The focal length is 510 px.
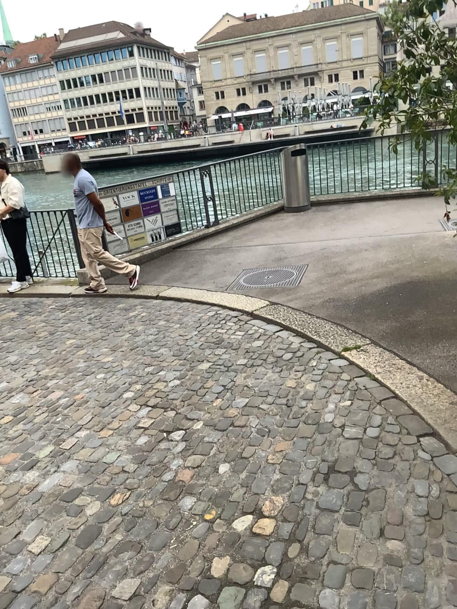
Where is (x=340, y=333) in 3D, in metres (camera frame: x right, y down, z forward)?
(0.93, 0.29, 4.18)

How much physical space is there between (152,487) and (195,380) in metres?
1.22

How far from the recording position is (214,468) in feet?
8.54

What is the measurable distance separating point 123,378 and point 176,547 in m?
1.89

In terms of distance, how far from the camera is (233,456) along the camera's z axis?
2.69 m

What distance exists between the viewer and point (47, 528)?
232cm

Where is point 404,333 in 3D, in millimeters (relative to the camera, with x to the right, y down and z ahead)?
(1373, 273, 3928)

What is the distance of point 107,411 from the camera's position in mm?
3355

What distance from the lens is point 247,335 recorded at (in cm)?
450

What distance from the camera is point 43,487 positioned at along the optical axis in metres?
2.62

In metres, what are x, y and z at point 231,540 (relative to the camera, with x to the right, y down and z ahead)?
(0.01, 1.01, 2.11)

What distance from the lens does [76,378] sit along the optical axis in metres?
3.96

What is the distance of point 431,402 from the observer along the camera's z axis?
296cm

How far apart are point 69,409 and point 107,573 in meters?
1.59

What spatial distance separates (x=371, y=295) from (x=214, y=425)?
239 centimetres

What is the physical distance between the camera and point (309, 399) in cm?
319
